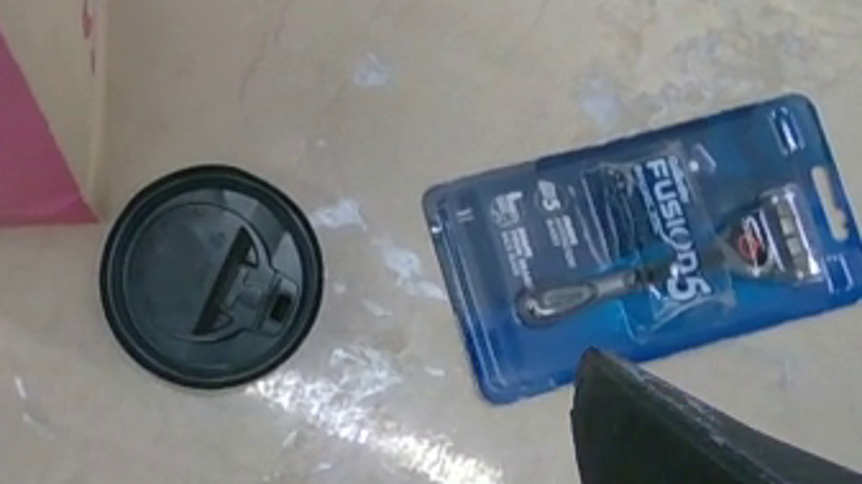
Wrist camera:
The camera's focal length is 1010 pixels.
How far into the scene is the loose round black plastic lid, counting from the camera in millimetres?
roughly 429 mm
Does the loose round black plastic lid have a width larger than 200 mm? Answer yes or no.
no
